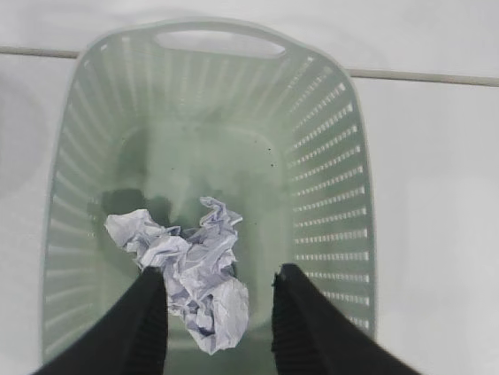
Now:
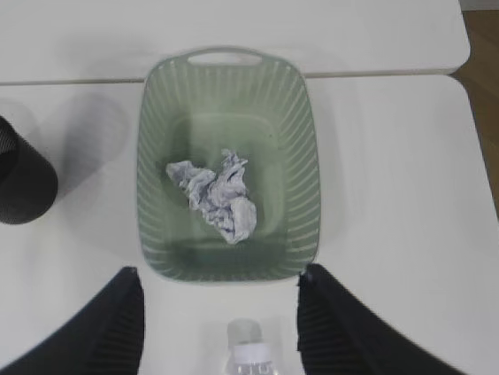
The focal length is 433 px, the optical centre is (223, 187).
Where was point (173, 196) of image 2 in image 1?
[115, 258]
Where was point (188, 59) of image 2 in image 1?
[156, 37]
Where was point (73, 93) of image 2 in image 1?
out of view
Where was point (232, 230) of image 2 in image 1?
[210, 333]
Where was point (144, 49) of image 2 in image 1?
[80, 3]
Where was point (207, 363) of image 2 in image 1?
out of view
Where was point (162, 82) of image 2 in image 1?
[105, 73]
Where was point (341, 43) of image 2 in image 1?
[382, 29]
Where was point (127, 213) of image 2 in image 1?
[35, 283]
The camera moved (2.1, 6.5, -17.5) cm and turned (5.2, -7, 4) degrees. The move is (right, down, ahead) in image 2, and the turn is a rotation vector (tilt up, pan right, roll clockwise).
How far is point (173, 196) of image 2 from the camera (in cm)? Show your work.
Match in image 1: (115, 258)
Lens distortion: small
With the camera's turn undone = (115, 258) rotated by (-5.2, 7, -4) degrees = (175, 303)
Disparity in y = 303 - 196 = 107 px
Pixels from centre = 303 - 187 = 116 px
Depth = (focal length * move down - pixels from centre * move ahead) / disparity = (433 * 6.5 - 116 * (-17.5)) / 107 = (2814.5 - (-2030)) / 107 = 4844.5 / 107 = 45.3 cm
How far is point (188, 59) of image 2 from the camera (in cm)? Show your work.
Match in image 1: (156, 37)
Lens distortion: small
With the camera's turn undone = (156, 37) rotated by (-5.2, 7, -4) degrees = (202, 84)
Disparity in y = 84 - 59 = 25 px
Pixels from centre = 84 - 187 = -103 px
Depth = (focal length * move down - pixels from centre * move ahead) / disparity = (433 * 6.5 - (-103) * (-17.5)) / 25 = (2814.5 - 1802.5) / 25 = 1012 / 25 = 40.5 cm
